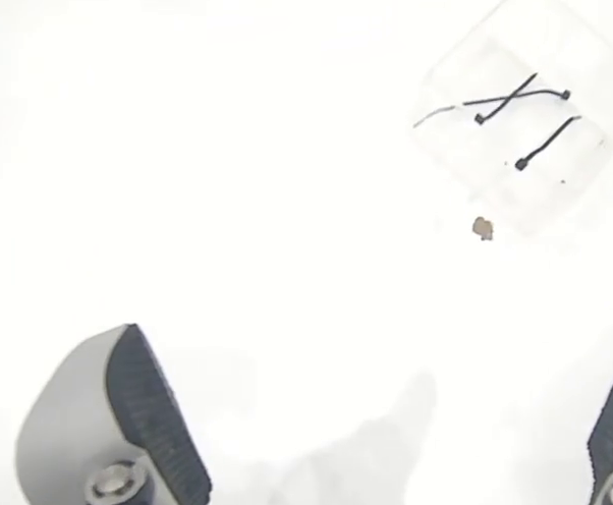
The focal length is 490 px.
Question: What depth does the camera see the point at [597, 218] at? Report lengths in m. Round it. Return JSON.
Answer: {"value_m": 0.26}

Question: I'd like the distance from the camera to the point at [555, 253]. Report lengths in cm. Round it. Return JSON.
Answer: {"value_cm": 25}

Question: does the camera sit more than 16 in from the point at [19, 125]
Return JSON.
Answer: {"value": false}

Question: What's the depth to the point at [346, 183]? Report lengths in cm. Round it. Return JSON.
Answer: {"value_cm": 26}

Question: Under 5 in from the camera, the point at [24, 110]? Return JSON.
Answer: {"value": false}

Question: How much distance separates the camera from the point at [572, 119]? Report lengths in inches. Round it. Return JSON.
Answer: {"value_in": 11}

